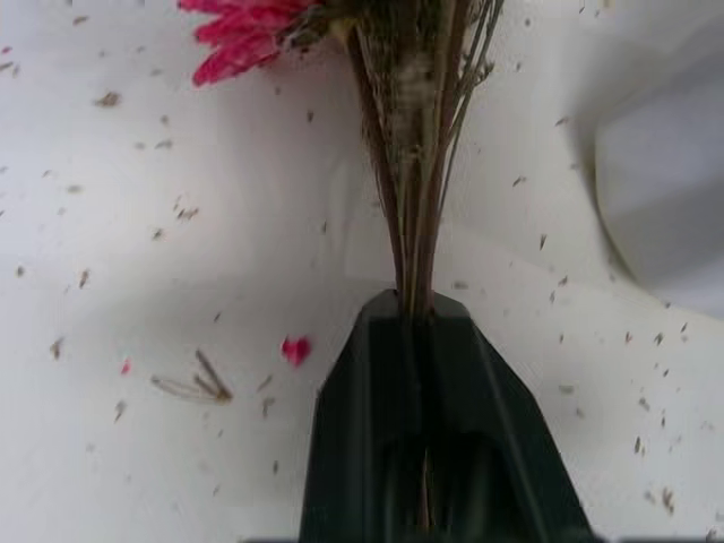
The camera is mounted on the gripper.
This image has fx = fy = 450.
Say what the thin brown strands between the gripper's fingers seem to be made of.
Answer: Dried plant stems
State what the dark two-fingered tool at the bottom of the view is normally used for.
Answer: It is used for grasping and holding objects.
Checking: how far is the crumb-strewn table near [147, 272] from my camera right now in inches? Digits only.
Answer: 4.0
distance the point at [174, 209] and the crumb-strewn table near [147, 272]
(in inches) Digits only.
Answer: 0.6
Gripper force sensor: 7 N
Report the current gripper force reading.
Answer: 7 N
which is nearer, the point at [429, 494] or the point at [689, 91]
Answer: point at [429, 494]
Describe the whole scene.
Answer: A dark gripper holds a bunch of thin, dried stems above a white surface, with a bright pink flower near the top. Small bits of dry plant debris and a few pink fragments are scattered around. Part of a smooth white object is visible at the right edge.
